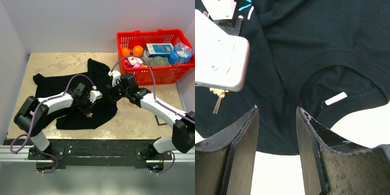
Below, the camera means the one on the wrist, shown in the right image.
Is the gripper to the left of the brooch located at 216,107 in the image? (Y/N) N.
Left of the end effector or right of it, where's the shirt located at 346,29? Right.
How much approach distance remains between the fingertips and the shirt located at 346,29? 149 mm.
